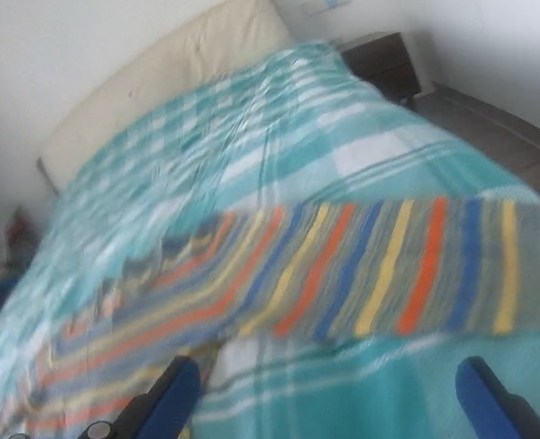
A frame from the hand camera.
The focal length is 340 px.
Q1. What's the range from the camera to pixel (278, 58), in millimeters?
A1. 1324 mm

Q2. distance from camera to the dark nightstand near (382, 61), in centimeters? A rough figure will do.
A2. 132 cm

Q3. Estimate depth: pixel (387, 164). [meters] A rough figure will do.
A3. 0.30 m

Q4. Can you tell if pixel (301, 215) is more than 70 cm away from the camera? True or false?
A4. False

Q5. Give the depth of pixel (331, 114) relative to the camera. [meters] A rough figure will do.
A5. 0.51 m

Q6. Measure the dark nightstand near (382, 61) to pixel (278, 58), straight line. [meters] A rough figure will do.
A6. 0.45 m

